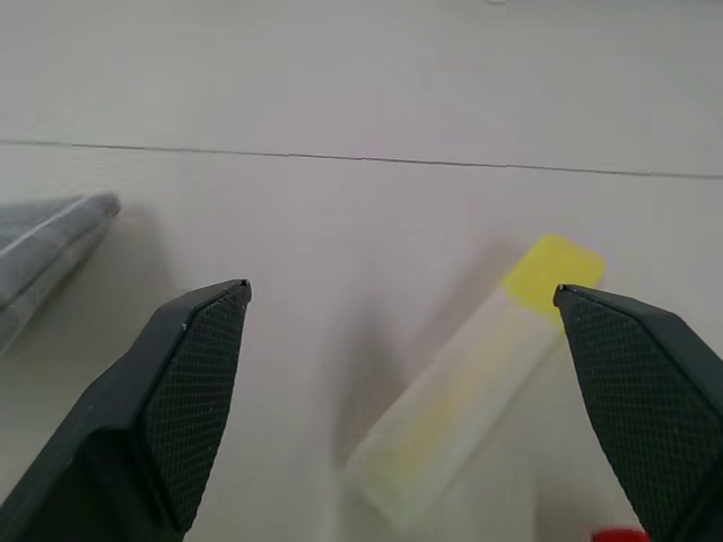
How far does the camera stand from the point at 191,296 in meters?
0.09

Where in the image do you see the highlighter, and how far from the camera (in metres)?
(475, 378), 0.146 metres

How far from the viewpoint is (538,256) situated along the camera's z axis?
0.18 m

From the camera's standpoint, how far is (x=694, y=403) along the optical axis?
5.9cm

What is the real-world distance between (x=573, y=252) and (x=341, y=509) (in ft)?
0.43

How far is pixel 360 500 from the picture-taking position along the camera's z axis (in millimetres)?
123

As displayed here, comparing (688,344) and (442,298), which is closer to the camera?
(688,344)

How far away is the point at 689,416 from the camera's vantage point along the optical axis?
0.06 metres

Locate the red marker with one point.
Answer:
[620,533]

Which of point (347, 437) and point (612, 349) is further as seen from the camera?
point (347, 437)

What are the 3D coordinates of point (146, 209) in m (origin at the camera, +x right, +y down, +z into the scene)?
(-0.097, -0.028, 0.204)

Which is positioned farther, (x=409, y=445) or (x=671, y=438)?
(x=409, y=445)

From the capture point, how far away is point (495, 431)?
0.14m

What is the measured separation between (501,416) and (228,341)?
3.63 inches

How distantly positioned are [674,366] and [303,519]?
0.320 ft

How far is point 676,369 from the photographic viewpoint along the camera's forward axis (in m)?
0.06

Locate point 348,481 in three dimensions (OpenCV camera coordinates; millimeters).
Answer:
(-2, 60, 127)

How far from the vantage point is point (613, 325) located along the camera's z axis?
0.08 metres

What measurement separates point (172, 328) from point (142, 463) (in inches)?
0.81
